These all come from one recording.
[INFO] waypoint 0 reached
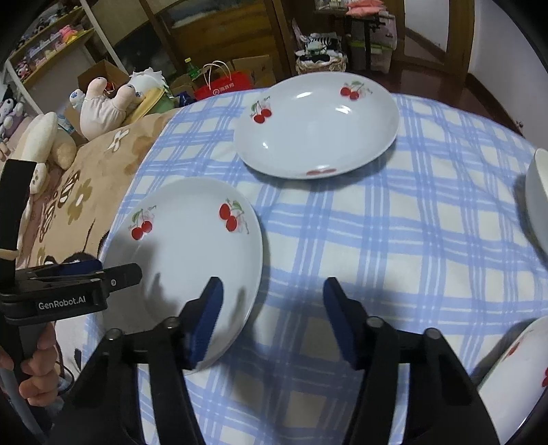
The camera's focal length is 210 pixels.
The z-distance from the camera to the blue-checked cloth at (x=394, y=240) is 14 centimeters.
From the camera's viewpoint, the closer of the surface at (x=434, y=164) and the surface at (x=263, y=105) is the surface at (x=434, y=164).
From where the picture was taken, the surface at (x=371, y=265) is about 14 centimeters away.
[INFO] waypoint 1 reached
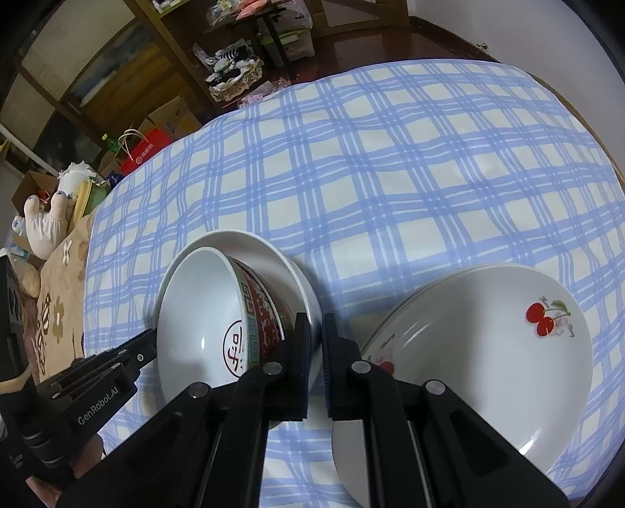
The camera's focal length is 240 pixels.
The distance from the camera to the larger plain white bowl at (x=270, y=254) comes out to 15 centimeters.
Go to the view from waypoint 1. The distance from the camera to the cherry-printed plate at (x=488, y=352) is 12 centimeters.
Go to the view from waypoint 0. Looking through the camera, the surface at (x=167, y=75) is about 110 centimeters away.
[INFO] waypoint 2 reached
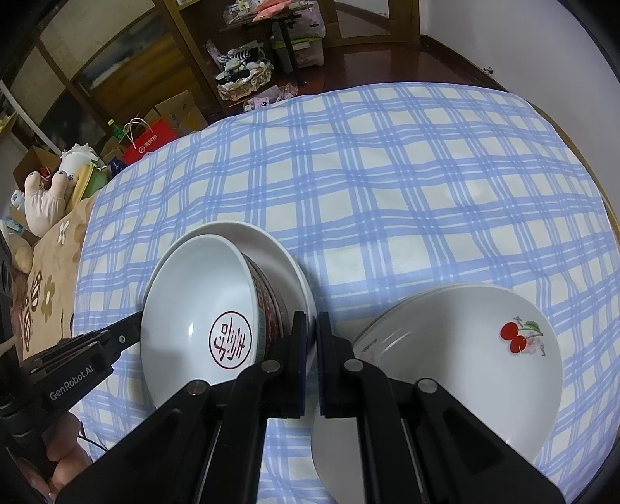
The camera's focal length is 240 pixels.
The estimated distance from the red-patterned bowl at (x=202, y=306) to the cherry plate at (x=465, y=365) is 20 centimeters.
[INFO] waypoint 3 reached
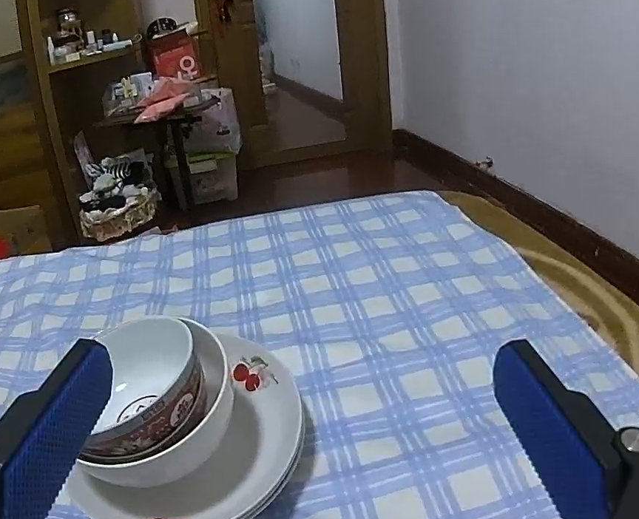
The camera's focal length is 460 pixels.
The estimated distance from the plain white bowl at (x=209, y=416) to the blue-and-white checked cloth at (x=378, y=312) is 23 centimeters.
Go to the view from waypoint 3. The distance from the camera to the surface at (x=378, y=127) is 230 centimeters.
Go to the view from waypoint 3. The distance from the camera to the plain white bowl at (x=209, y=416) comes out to 25 centimeters.
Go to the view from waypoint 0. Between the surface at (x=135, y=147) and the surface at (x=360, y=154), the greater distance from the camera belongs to the surface at (x=135, y=147).
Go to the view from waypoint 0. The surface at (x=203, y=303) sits 9 centimeters from the camera.
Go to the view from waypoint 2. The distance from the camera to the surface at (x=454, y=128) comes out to 21 centimeters.
